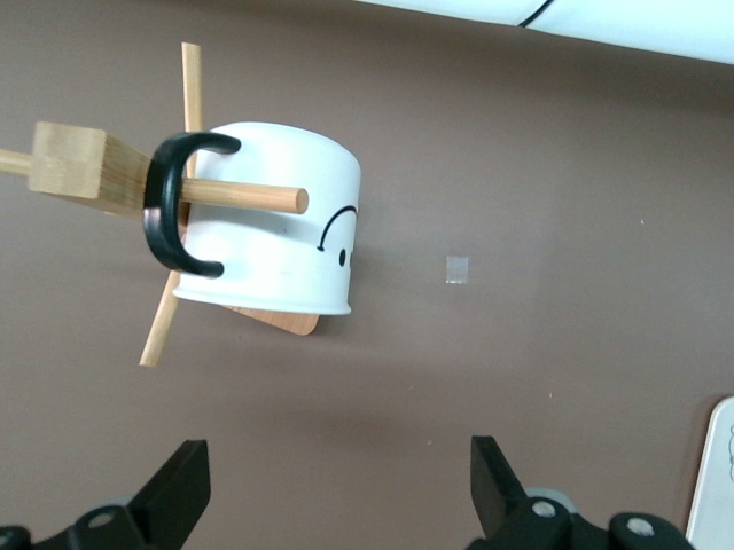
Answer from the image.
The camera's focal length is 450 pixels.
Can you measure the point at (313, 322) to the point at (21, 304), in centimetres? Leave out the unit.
33.1
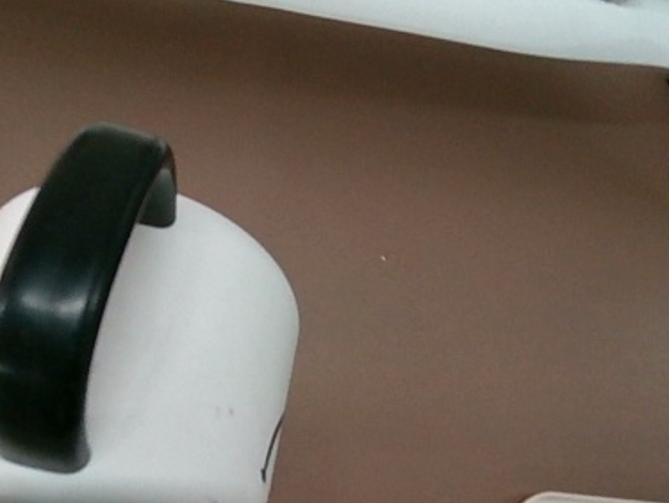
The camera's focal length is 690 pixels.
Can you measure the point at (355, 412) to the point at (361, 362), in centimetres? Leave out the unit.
3.8
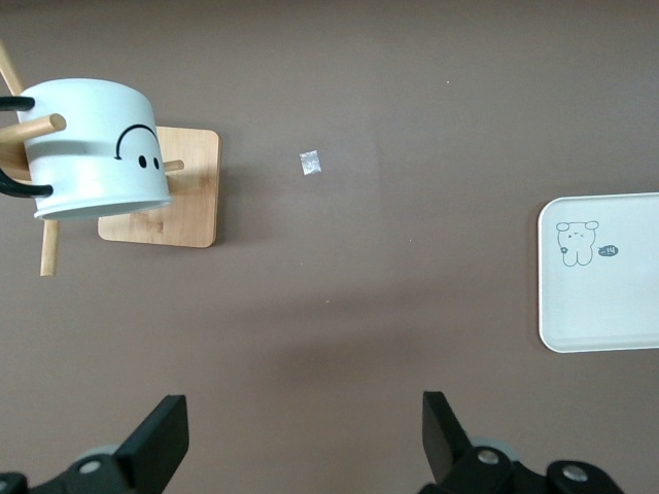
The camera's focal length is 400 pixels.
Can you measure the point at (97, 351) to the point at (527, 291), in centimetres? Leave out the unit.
62.6
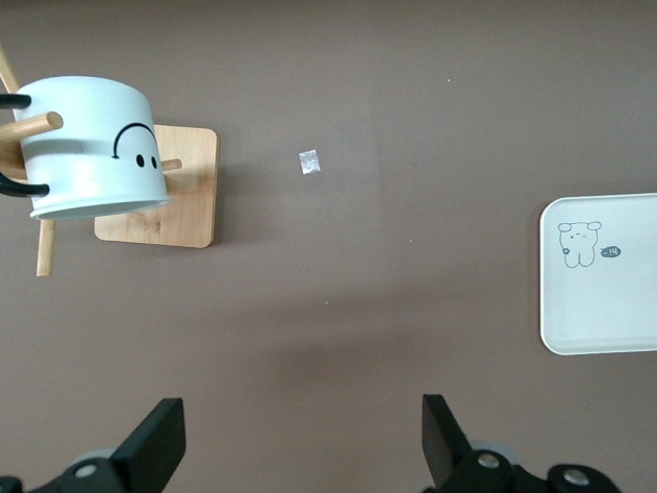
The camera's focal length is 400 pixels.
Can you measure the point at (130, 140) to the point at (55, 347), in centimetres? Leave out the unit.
44.1
